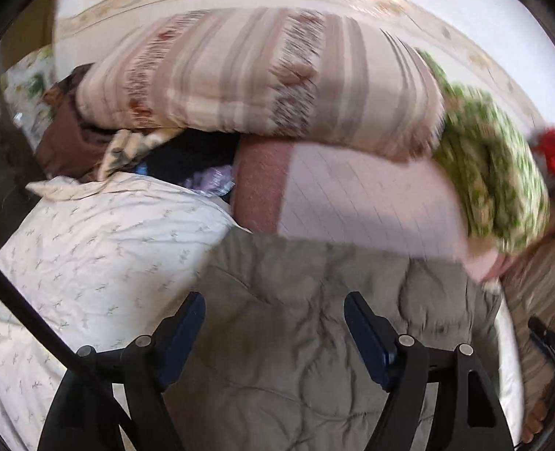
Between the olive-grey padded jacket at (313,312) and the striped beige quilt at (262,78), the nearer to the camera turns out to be the olive-grey padded jacket.
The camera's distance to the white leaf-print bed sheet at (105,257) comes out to 30.3 cm.
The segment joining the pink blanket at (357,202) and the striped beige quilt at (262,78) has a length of 26.1 cm.
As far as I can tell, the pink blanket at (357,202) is 38.2 cm from the camera.
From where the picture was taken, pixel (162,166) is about 42.8 cm away.
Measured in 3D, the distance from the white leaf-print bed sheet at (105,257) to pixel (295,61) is 44.4 cm.
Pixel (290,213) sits 40.3 cm from the camera.
